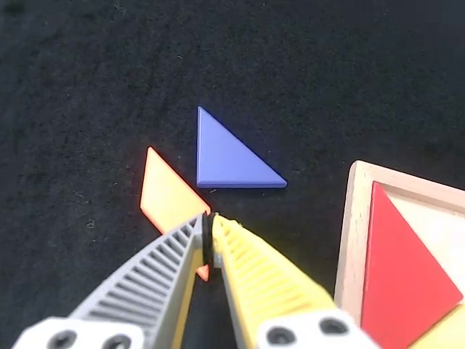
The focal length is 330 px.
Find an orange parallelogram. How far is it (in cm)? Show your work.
Position in the image: (166, 190)
Edge pixels: (145, 213), (181, 178)
Size in the image = sqrt((181 - 145)^2 + (213 - 178)^2) = 50 px
True size: about 2.7 cm
Distance from the camera = focal length * true size / size in the image = 330 * 2.7 / 50 = 17.8 cm
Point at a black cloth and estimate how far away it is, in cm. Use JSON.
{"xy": [73, 73], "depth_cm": 21.0}
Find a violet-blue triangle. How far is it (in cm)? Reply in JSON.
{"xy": [229, 155], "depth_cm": 18.7}
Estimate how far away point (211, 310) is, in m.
0.16
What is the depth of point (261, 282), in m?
0.10
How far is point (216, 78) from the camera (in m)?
0.21
